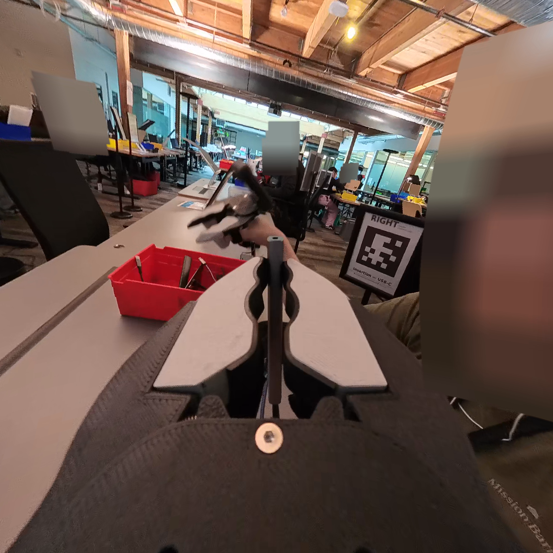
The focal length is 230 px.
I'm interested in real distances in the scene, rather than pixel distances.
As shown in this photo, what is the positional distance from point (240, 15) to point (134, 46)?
91.10 inches

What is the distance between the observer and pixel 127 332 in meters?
0.486

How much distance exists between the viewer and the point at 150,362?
0.070 metres

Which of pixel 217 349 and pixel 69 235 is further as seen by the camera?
pixel 69 235

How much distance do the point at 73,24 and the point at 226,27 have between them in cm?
315.9

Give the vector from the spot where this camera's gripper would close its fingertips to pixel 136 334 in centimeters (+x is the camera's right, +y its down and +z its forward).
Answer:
(-29.5, 13.1, 34.5)

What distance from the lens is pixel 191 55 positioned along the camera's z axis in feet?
16.289

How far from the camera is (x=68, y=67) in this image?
16.382ft

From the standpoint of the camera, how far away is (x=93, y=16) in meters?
4.132

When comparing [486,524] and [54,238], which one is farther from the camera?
[54,238]

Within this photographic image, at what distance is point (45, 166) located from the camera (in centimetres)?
83.9

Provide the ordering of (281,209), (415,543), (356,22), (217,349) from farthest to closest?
(356,22) → (281,209) → (217,349) → (415,543)

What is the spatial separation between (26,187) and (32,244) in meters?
1.804

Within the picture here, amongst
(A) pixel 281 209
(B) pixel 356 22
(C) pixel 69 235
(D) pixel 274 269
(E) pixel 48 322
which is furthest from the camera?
(B) pixel 356 22

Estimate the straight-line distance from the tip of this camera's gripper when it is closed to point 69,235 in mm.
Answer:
1101

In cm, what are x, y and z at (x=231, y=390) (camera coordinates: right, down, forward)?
(-1.3, 3.4, 6.9)

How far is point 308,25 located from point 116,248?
5.910m

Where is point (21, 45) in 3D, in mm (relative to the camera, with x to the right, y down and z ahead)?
(-5024, -4542, 4570)

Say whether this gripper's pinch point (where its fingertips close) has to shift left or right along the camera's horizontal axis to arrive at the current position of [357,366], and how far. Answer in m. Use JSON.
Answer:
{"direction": "right", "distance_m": 0.024}

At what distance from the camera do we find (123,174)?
3862mm

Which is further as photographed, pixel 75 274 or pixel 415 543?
pixel 75 274

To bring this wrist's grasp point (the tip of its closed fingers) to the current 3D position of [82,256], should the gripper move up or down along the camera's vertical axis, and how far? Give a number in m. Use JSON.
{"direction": "up", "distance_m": 0.053}

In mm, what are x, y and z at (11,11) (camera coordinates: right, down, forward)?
(-4976, -4992, 4364)

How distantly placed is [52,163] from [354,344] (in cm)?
127.2

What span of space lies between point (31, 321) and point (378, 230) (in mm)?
963

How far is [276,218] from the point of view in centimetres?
224.8

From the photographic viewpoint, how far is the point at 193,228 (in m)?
1.249
